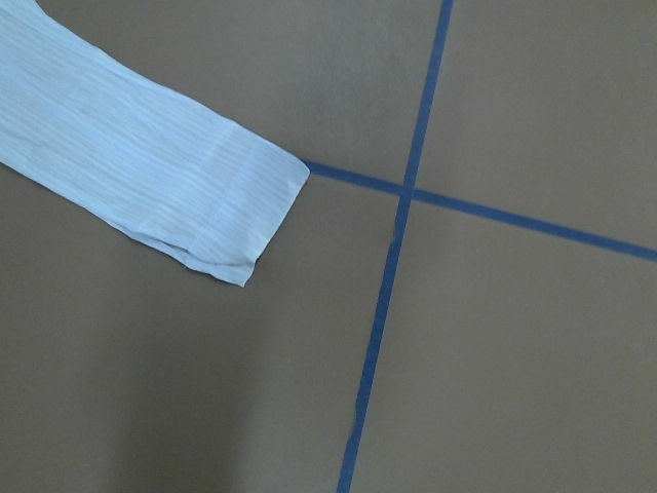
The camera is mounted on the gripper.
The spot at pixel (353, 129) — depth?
The depth is 40.9 centimeters.
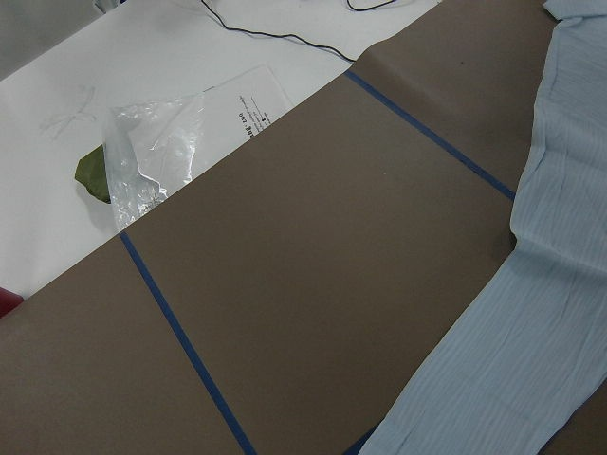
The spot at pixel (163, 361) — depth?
The depth is 50.6 centimeters.
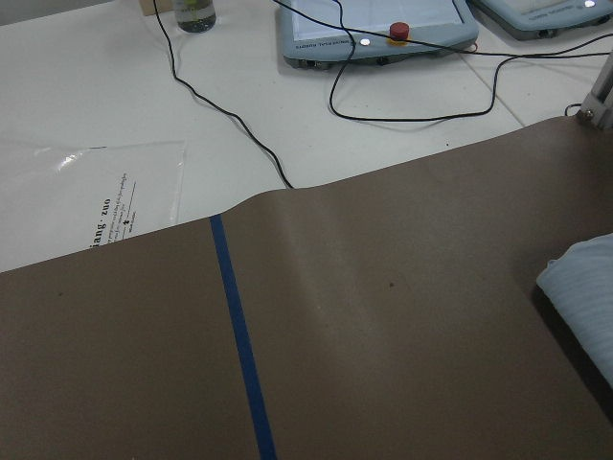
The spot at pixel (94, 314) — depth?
The depth is 34.8 centimeters.
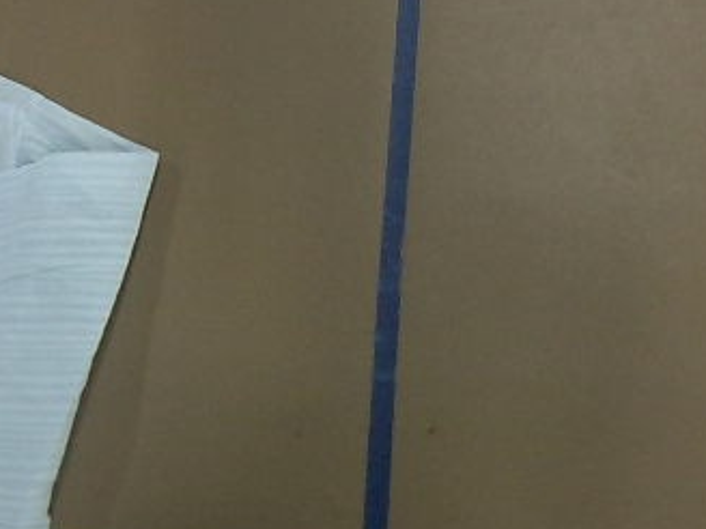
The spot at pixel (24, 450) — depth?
The depth is 41.3 centimeters.
